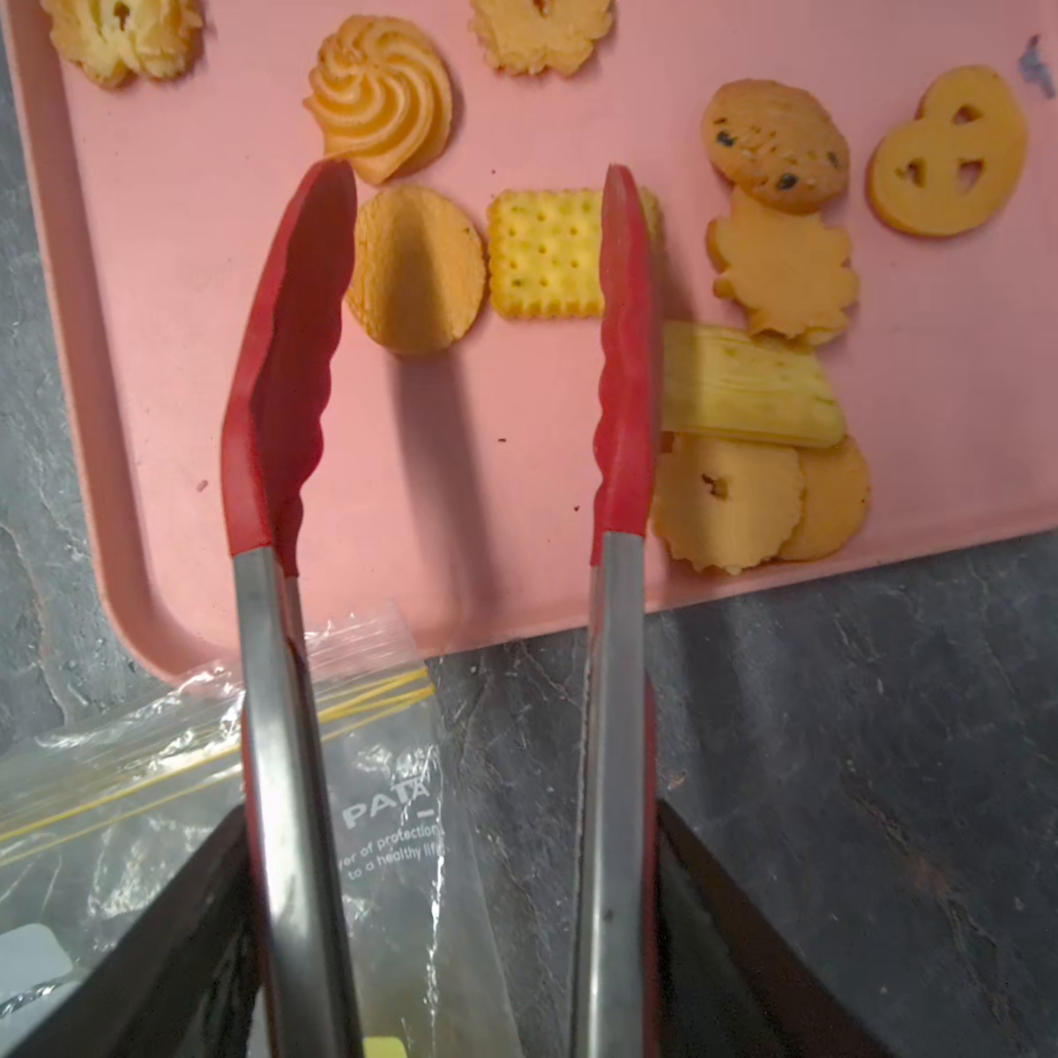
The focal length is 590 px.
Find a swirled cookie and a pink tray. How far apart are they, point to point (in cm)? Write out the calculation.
Swirled cookie: pixel (381, 104), depth ≈ 16.0 cm
Pink tray: pixel (998, 365), depth ≈ 17.8 cm
Offset across the image ≈ 19.4 cm
Depth offset = 17.8 − 16.0 = 1.8 cm
Distance = √(offset across the image² + depth offset²) = √(19.4² + 1.8²) = 19.5 cm
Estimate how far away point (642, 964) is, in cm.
7.2
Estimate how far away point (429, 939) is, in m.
0.16
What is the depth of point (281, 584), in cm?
9.2
